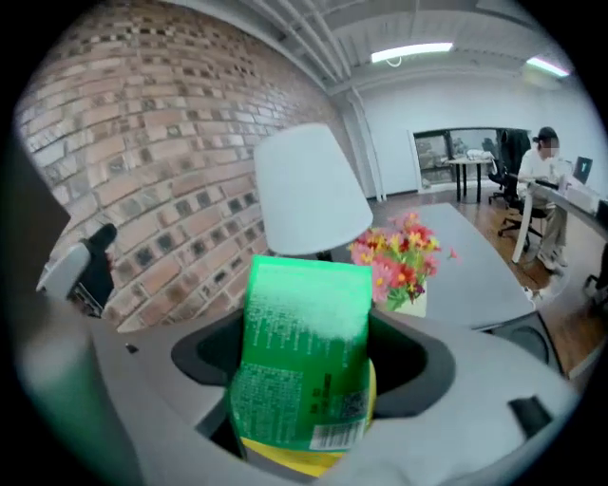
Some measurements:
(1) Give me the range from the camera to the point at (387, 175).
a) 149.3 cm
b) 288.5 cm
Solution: b
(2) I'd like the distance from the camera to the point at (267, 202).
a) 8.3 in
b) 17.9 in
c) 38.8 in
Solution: a
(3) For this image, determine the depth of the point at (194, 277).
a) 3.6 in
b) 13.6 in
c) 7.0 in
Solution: b
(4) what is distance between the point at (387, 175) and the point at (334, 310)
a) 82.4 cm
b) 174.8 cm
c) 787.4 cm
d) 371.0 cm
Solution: d
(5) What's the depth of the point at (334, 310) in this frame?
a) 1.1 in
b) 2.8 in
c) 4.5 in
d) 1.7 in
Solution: b
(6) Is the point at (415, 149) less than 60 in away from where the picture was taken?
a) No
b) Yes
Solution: a
